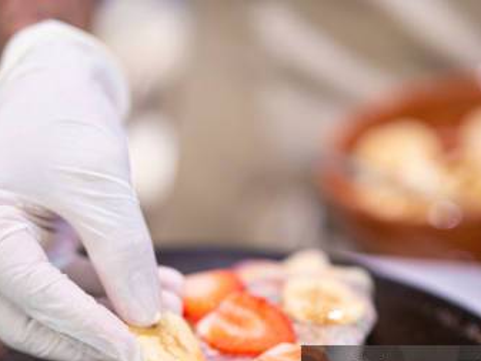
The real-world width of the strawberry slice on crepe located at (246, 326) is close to 29 mm.
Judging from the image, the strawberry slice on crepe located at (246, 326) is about 45 mm long.
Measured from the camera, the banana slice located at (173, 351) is 673 mm away.
